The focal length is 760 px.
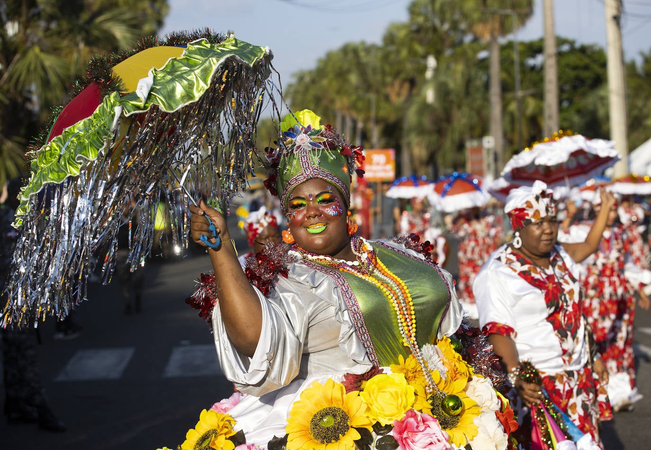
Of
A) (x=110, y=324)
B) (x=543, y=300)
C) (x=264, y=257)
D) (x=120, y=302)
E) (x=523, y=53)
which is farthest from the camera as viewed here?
(x=523, y=53)

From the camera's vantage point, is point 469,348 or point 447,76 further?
point 447,76

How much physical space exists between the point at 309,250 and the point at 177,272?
17.8 m

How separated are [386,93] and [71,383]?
160 feet

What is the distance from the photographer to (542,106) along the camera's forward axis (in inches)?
1871

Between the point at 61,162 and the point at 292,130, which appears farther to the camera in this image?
the point at 292,130

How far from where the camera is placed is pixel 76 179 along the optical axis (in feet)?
7.77

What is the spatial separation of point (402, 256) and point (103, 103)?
160 centimetres

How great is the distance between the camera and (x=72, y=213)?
240 centimetres

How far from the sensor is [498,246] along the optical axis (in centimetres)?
1341

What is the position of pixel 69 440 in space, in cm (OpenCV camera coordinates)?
(-220, 185, 649)

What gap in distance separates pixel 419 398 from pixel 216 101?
1.38 metres

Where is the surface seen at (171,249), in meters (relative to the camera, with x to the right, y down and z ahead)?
(-0.57, 0.09, 2.82)

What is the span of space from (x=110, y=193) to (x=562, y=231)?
6.42 metres

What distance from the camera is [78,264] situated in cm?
245

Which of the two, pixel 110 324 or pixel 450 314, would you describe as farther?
pixel 110 324

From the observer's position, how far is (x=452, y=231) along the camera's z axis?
45.3ft

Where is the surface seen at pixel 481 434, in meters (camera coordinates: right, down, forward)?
(0.63, 0.84, 3.04)

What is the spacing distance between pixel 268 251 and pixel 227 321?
0.53m

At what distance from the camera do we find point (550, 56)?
17.8m

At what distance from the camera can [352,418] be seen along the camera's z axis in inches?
113

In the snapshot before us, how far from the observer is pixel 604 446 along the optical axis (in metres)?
6.10

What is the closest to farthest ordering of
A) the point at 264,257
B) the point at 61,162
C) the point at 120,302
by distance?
1. the point at 61,162
2. the point at 264,257
3. the point at 120,302
